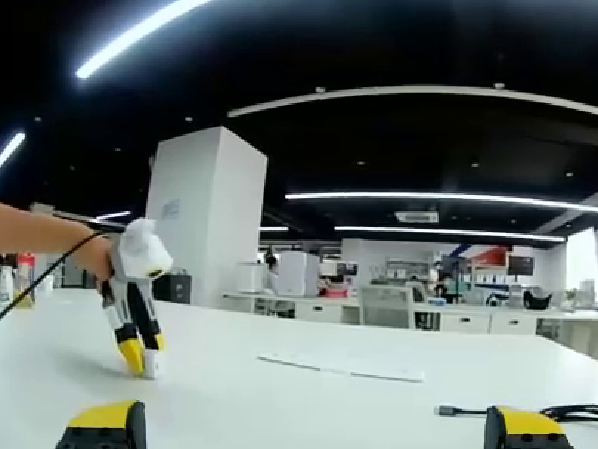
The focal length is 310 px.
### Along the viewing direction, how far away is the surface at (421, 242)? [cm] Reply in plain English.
From the viewpoint of this photo, the surface at (421, 242) is 530.1 cm away.

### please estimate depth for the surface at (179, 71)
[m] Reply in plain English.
The surface at (179, 71) is at a depth of 2.645 m.

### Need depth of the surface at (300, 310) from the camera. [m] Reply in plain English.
The surface at (300, 310) lies at roughly 2.587 m from the camera.

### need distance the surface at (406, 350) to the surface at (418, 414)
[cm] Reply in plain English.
The actual distance between the surface at (406, 350) and the surface at (418, 414) is close to 39.6 cm.

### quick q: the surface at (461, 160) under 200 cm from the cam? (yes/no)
No.

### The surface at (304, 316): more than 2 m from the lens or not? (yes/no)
Yes.

